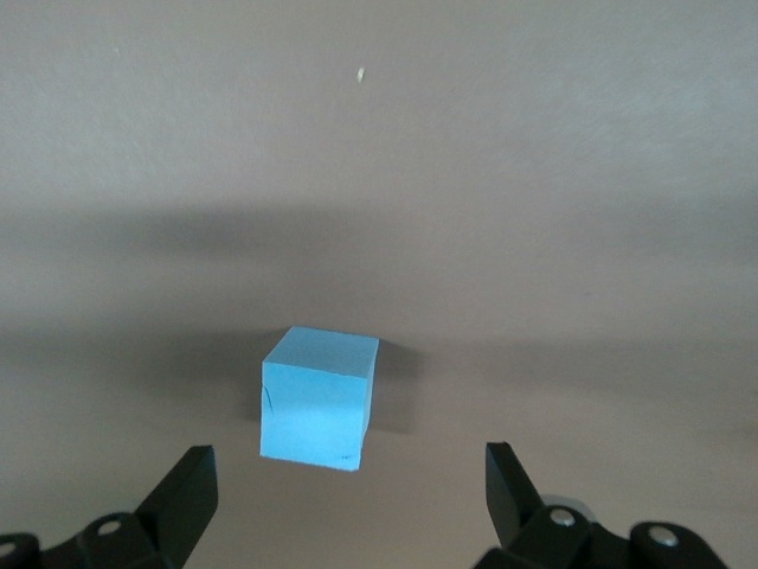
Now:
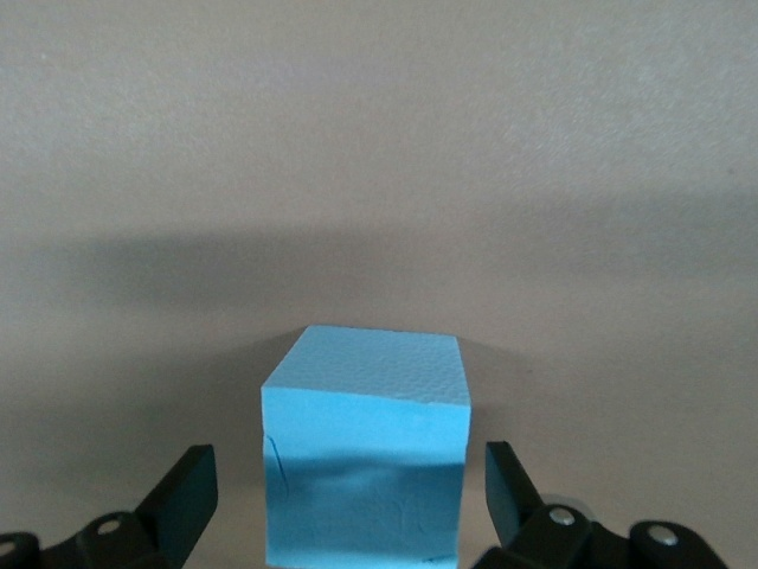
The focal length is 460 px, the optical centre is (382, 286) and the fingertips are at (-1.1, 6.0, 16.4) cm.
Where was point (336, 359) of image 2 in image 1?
[305, 349]
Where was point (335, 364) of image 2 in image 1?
[304, 351]
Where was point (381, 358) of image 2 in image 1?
[329, 349]
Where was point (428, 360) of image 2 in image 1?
[355, 352]
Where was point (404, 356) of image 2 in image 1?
[343, 349]
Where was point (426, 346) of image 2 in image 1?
[358, 344]
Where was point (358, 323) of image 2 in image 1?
[322, 326]
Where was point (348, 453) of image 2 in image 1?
[305, 401]
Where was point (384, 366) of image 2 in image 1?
[329, 354]
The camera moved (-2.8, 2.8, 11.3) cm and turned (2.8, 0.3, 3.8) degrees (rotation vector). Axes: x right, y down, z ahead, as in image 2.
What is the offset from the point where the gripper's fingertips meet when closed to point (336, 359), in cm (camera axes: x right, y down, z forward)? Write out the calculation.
Match in image 1: (305, 349)
Lens distortion: small
Without the rotation = (305, 349) rotated by (-2.8, -0.3, -3.8) degrees = (307, 377)
Disparity in x = 307 - 336 = -29 px
Pixels from centre = 307 - 382 = -75 px
Depth = (focal length · move right - pixels from centre · move ahead) / disparity = (460 · (-2.8) - (-75) · 11.3) / (-29) = (-1288 - (-847.5)) / (-29) = -440.5 / (-29) = 15.2 cm
Right of the camera = (x - centre x) · depth / focal length = (336 - 382) · 15.2 / 460 = -1.5 cm
Down from the camera = (y - centre y) · depth / focal length = (359 - 286) · 15.2 / 460 = 2.4 cm
Offset = (right, down, depth) - fingertips = (-1.5, 2.4, 15.2) - (-1.1, 6.0, 16.4) = (-0.4, -3.6, -1.2) cm
Between the fingers? no
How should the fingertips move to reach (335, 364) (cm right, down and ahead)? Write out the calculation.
Match in image 1: (304, 351)
Lens distortion: small
Without the rotation = (304, 351) rotated by (-2.8, -0.3, -3.8) degrees = (306, 379)
Disparity in x = 306 - 335 = -29 px
Pixels from centre = 306 - 382 = -76 px
Depth = (focal length · move right - pixels from centre · move ahead) / disparity = (460 · (-2.8) - (-76) · 11.3) / (-29) = (-1288 - (-858.8)) / (-29) = -429.2 / (-29) = 14.8 cm
Right of the camera = (x - centre x) · depth / focal length = (335 - 382) · 14.8 / 460 = -1.5 cm
Down from the camera = (y - centre y) · depth / focal length = (364 - 286) · 14.8 / 460 = 2.5 cm
Offset = (right, down, depth) - fingertips = (-1.5, 2.5, 14.8) - (-1.1, 6.0, 16.4) = (-0.4, -3.5, -1.6) cm
Between the fingers? no
